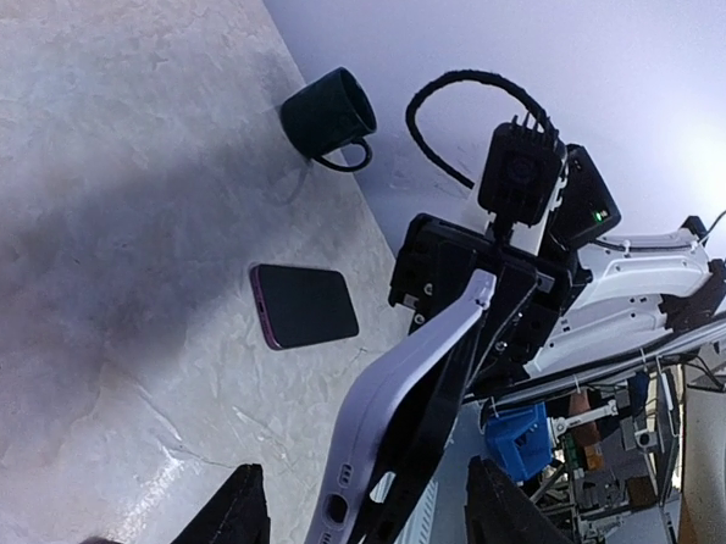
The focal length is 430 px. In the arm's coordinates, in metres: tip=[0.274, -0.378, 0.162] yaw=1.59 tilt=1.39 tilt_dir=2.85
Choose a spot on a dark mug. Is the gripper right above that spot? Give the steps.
Dark mug: at (327, 116)
Going straight down, the gripper lands at: (366, 482)
Gap right in the picture ≈ 0.077 m, ignoring height (the point only appears left of the landing spot because of the viewpoint)
Gap up in the picture ≈ 0.412 m
Picture right, in the arm's axes = (cos(yaw), sin(yaw)) = (cos(1.59), sin(1.59)) = (-0.019, 1.000)
Picture up, in the arm's axes = (-sin(yaw), cos(yaw)) = (-1.000, -0.019)
Move = gap right × picture right + gap up × picture up = 0.077 × (-0.019, 1.000) + 0.412 × (-1.000, -0.019) = (-0.413, 0.069) m
Goal = tip + move = (0.274, -0.378) + (-0.413, 0.069) = (-0.139, -0.309) m
Distance to move = √((-0.413)² + 0.069²) = 0.419 m
Lined up (within 0.02 m)? 0.419 ≥ 0.02, so no
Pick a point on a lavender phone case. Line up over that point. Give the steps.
Lavender phone case: at (425, 384)
Going straight down, the gripper lands at: (366, 482)
Gap right in the picture ≈ 0.002 m
Gap up in the picture ≈ 0.023 m
Picture right, in the arm's axes = (cos(yaw), sin(yaw)) = (cos(1.59), sin(1.59)) = (-0.019, 1.000)
Picture up, in the arm's axes = (-sin(yaw), cos(yaw)) = (-1.000, -0.019)
Move = gap right × picture right + gap up × picture up = 0.002 × (-0.019, 1.000) + 0.023 × (-1.000, -0.019) = (-0.023, 0.002) m
Goal = tip + move = (0.274, -0.378) + (-0.023, 0.002) = (0.251, -0.376) m
Distance to move = √((-0.023)² + 0.002²) = 0.023 m
Already lined up (within 0.02 m)? 0.023 ≥ 0.02, so no
